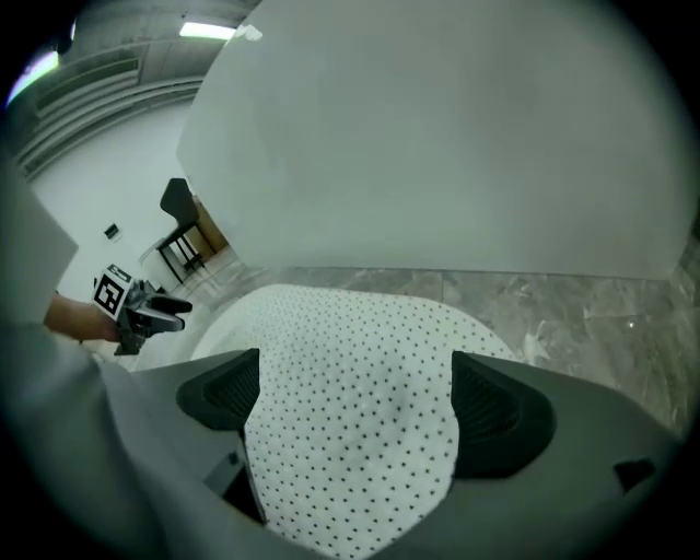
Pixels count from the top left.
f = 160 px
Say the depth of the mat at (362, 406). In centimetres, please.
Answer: 16.5 centimetres
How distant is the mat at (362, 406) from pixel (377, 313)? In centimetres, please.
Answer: 13.9 centimetres
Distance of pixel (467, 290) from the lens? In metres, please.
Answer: 0.242 metres
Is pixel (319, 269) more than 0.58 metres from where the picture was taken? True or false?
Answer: false
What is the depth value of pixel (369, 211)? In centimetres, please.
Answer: 26.7 centimetres
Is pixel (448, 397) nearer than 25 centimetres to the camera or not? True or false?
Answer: true
